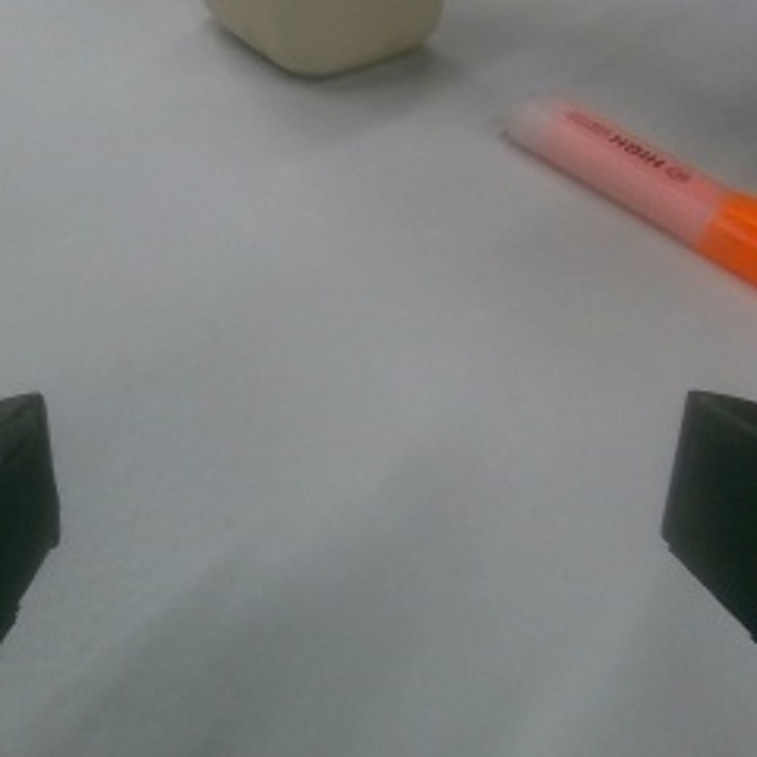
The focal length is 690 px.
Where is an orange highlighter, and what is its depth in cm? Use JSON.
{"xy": [745, 231], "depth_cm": 20.3}
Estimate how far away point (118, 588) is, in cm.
13.6
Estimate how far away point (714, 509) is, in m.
0.082
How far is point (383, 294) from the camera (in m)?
0.195
